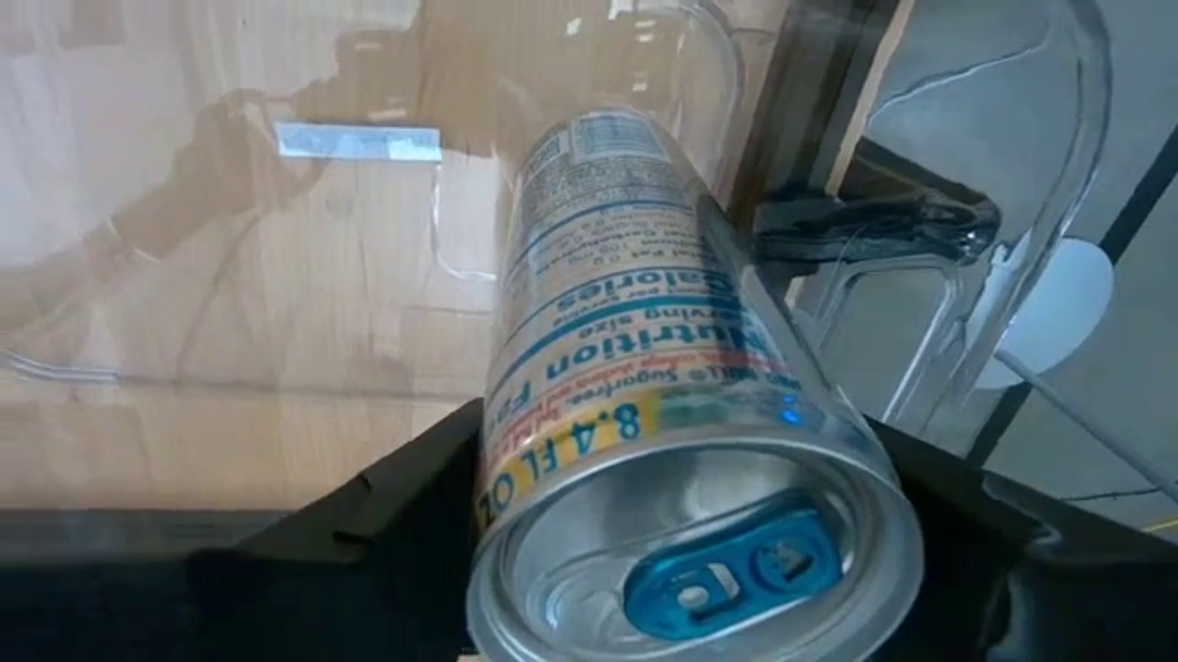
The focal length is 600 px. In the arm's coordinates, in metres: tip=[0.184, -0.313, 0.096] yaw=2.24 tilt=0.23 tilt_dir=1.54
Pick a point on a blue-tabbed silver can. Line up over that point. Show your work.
Blue-tabbed silver can: at (645, 423)
Going straight down, the gripper lands at: (644, 434)
Offset right in the image ~ -0.009 m
Offset up in the image ~ 0.027 m
Image right, in the arm's axes = (cos(yaw), sin(yaw)) = (cos(2.24), sin(2.24)) = (-0.620, 0.784)
Image up, in the arm's axes = (-sin(yaw), cos(yaw)) = (-0.784, -0.620)
Move = offset right * image right + offset up * image up = -0.009 * (-0.620, 0.784) + 0.027 * (-0.784, -0.620) = (-0.016, -0.024) m
Goal = tip + move = (0.184, -0.313) + (-0.016, -0.024) = (0.168, -0.337) m
Distance to move = sqrt((-0.016)**2 + (-0.024)**2) = 0.029 m
Already lined up (within 0.02 m)? 0.029 >= 0.02, so no
